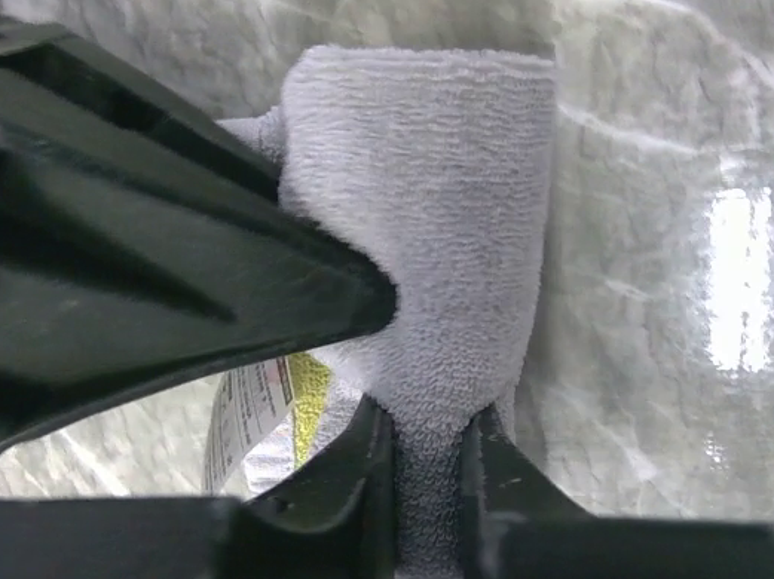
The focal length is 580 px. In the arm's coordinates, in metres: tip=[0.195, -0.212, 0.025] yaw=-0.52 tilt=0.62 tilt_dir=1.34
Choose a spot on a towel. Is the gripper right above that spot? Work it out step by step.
Towel: pixel (412, 152)
Spot straight below the gripper: (441, 402)
Offset right in the image ~ -0.001 m
Offset up in the image ~ 0.060 m
Image right, in the arm's axes = (cos(yaw), sin(yaw)) = (cos(-0.52), sin(-0.52)) = (0.868, -0.497)
Image up, in the arm's axes = (-sin(yaw), cos(yaw)) = (0.497, 0.868)
Move = offset right * image right + offset up * image up = -0.001 * (0.868, -0.497) + 0.060 * (0.497, 0.868) = (0.029, 0.053) m
New position = tip + move = (0.195, -0.212) + (0.029, 0.053) = (0.224, -0.159) m
Distance to move = sqrt(0.029**2 + 0.053**2) = 0.060 m
Lined up (within 0.02 m)? 0.060 >= 0.02, so no
